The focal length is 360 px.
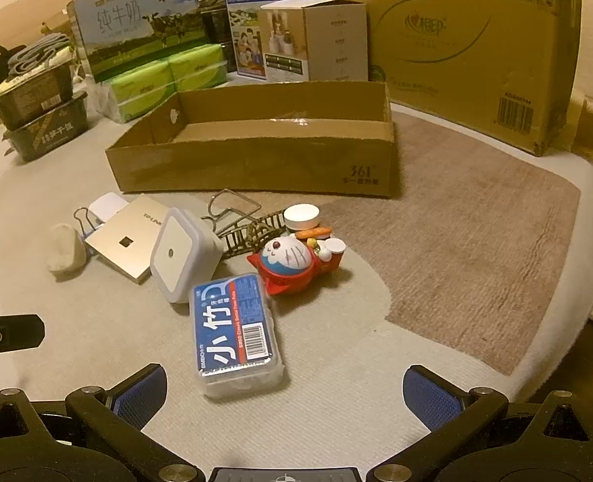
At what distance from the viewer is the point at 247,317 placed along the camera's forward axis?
0.239 m

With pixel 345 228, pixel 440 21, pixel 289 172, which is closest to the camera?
pixel 345 228

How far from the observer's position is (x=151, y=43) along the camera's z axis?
0.665 meters

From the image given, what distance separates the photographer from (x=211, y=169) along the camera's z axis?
0.392 m

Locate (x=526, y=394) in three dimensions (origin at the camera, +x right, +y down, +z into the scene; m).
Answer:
(0.172, 0.108, 0.214)

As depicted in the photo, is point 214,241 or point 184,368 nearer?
point 184,368

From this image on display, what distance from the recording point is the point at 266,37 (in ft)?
1.853

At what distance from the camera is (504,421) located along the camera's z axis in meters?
0.072

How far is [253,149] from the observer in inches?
14.47

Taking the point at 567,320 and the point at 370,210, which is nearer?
the point at 567,320

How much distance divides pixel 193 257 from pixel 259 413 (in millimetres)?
121

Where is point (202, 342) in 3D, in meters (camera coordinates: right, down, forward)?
(-0.061, 0.065, 0.225)

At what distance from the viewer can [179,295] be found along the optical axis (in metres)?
0.271

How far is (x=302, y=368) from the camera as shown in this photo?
0.784 ft

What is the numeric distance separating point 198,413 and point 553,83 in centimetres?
55.7

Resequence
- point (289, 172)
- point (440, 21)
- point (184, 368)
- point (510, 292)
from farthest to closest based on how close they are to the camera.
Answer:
point (440, 21), point (289, 172), point (510, 292), point (184, 368)

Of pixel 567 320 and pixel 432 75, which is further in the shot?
pixel 432 75

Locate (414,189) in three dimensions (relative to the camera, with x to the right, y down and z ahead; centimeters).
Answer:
(13.1, -6.0, 39.4)

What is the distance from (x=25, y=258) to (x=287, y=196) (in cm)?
33.2

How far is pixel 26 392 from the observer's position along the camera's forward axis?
0.742 feet

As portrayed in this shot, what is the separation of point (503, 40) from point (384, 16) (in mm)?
204

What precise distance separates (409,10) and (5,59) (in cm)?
162.9

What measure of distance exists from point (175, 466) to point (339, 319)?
0.221 m
